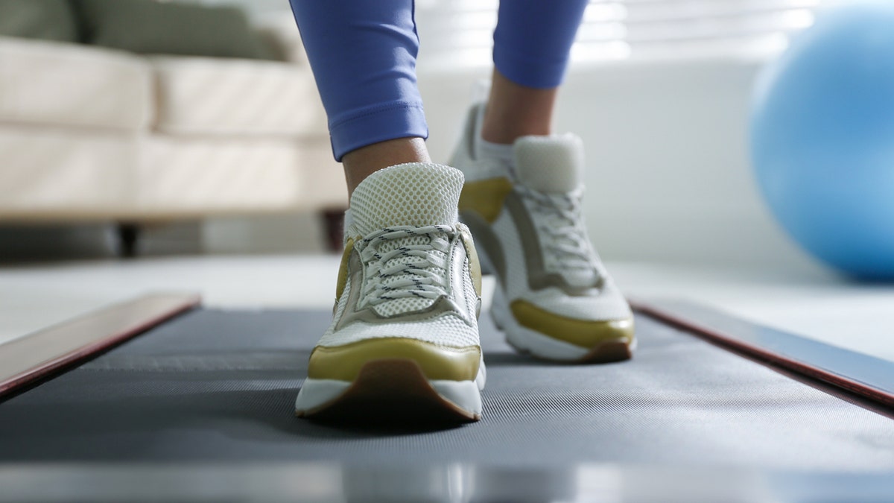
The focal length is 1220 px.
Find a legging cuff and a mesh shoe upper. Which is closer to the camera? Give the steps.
Legging cuff: at (377, 126), depth ≈ 73.2 cm
Mesh shoe upper: at (539, 226), depth ≈ 91.1 cm
Comparison: 73.2 < 91.1
Answer: legging cuff
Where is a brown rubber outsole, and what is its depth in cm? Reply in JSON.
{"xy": [392, 396], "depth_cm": 64.7}
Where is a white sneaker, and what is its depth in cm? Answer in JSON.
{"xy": [402, 306], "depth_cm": 68.9}
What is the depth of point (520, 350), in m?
0.908
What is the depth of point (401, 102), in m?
0.736
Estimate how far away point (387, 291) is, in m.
0.700
